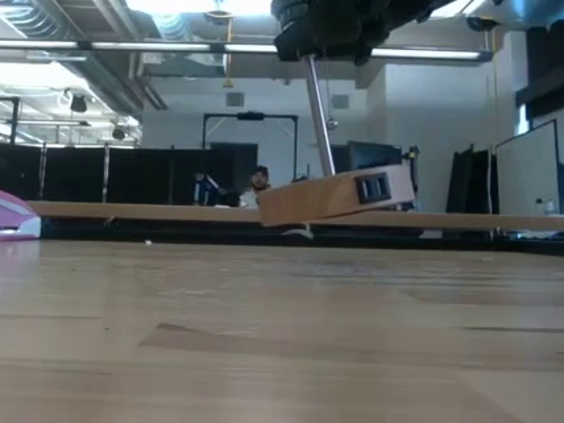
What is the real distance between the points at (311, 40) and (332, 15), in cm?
2.8
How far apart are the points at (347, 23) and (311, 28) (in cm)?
3.2
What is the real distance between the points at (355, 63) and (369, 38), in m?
0.029
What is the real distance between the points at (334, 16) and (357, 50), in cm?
12.0
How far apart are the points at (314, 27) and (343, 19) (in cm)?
2.6
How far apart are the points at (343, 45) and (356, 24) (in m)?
0.073
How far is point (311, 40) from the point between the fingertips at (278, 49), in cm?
4.3
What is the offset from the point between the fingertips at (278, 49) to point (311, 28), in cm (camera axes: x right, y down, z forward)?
2.8, -0.9, -3.4
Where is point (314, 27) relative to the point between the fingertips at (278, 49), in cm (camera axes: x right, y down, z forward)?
3.0, -1.0, -3.4
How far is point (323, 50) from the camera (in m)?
0.436
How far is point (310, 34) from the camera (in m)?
0.392
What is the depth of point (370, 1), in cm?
32.1
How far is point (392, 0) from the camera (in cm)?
32.5
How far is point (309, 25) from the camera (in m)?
0.391
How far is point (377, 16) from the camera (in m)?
0.347
